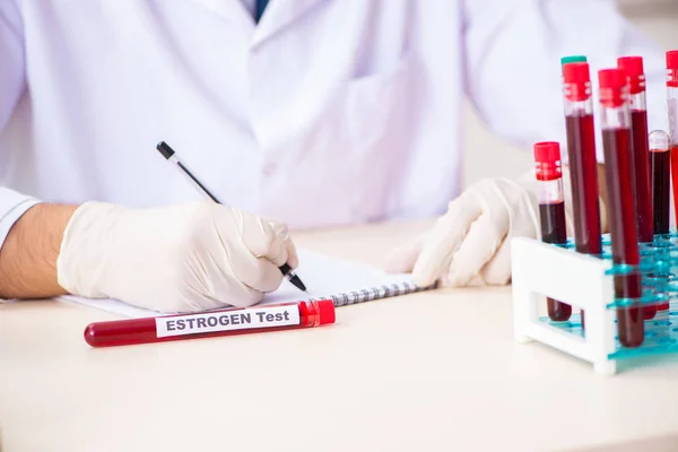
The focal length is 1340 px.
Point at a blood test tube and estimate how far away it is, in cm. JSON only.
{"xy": [620, 198], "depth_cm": 70.6}
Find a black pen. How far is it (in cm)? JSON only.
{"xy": [208, 194], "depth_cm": 91.7}
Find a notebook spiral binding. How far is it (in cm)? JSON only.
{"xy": [376, 293], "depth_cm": 87.4}
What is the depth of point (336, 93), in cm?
118.9
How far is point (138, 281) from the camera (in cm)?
86.3
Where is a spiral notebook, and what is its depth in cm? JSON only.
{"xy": [316, 283], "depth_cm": 91.4}
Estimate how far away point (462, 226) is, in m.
0.888
